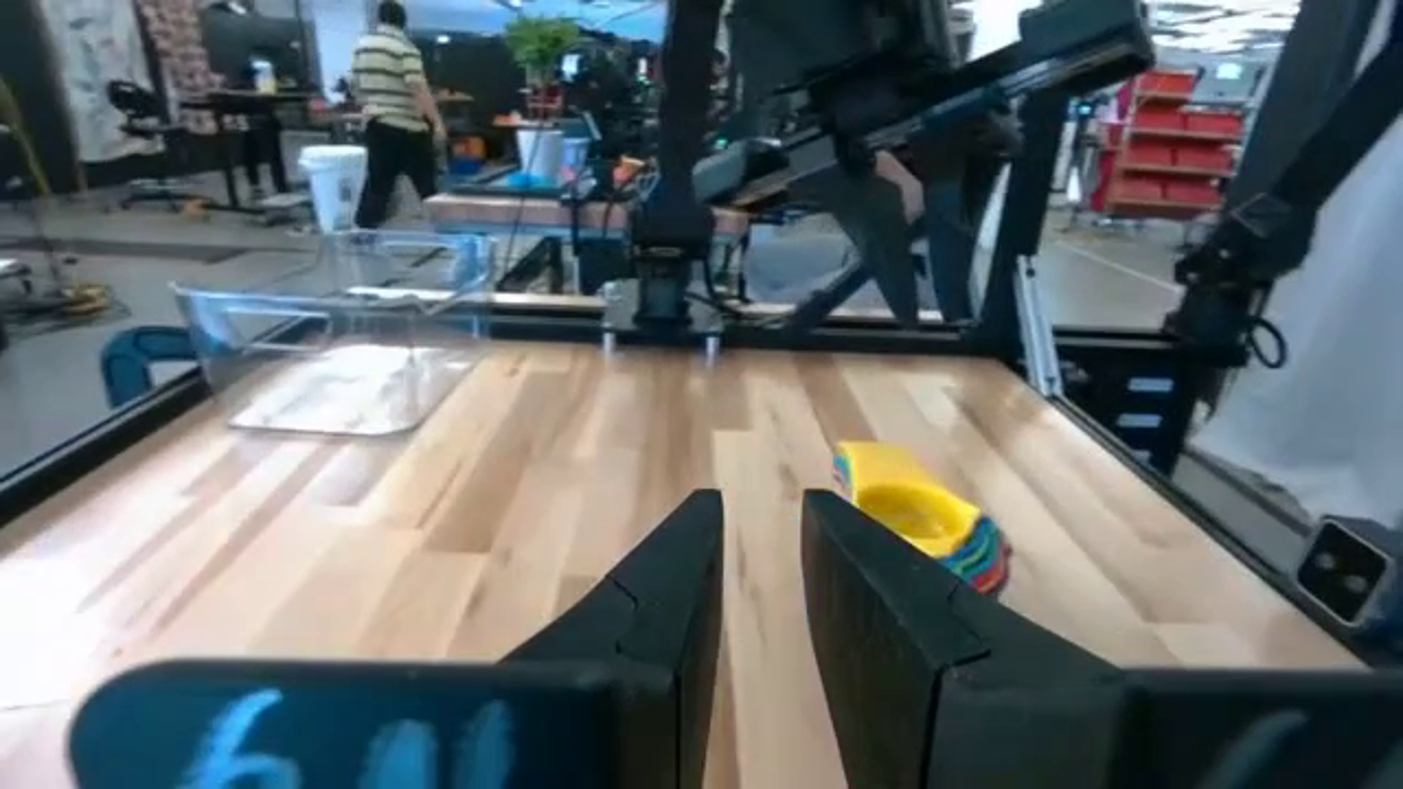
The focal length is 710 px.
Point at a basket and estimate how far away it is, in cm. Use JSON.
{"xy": [338, 347], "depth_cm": 49.7}
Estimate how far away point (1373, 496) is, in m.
2.229
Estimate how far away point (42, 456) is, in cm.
44.2
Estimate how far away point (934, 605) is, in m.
0.069
